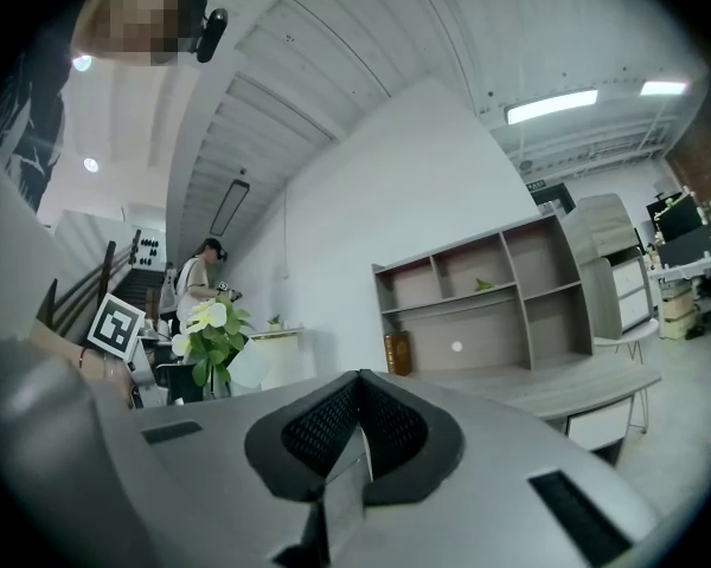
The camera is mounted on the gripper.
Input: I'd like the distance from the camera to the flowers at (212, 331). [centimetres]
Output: Looks like 18 cm.
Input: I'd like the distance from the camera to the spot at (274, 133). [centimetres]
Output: Looks like 134 cm.
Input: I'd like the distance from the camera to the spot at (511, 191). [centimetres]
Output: Looks like 64 cm.
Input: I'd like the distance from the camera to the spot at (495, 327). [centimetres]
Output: Looks like 65 cm.
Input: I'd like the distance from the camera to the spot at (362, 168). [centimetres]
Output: Looks like 121 cm.
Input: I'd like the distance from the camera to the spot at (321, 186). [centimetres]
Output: Looks like 148 cm.
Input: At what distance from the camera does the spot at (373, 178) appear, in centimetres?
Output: Roughly 114 cm from the viewpoint.
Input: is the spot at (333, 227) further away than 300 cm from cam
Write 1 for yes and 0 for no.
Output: 0
